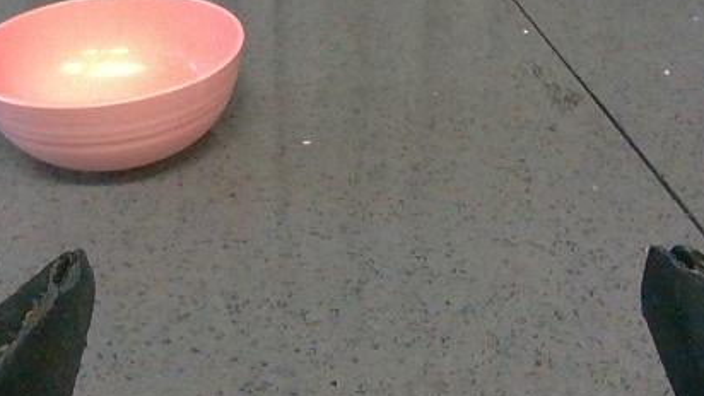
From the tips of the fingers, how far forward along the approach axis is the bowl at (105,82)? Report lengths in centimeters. 28 cm
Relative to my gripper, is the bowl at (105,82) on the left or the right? left
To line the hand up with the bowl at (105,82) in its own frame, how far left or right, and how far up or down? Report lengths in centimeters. 12 cm left, then 11 cm down
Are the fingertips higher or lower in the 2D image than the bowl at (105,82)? lower
